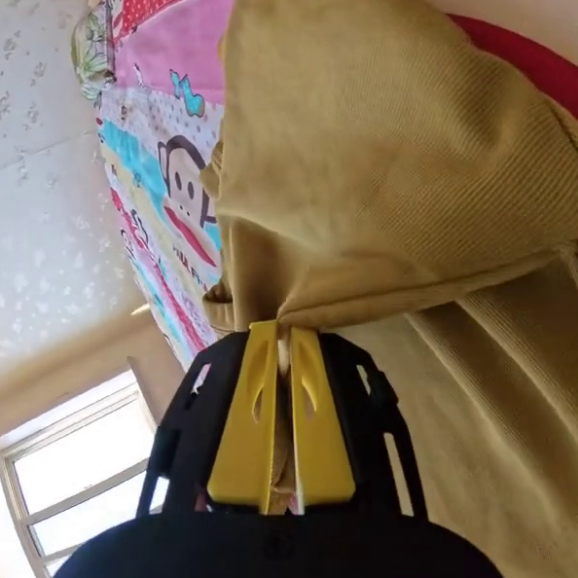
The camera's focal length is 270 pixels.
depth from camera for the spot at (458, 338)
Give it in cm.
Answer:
9.0 centimeters.
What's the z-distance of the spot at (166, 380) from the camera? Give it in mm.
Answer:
It's about 1348 millimeters away.
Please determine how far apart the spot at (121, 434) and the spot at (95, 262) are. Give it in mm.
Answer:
Close to 1010 millimeters.
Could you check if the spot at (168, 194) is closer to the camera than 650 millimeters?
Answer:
Yes.
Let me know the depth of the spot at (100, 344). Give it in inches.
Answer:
Depth: 55.0 inches.
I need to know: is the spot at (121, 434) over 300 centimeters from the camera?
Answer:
No.
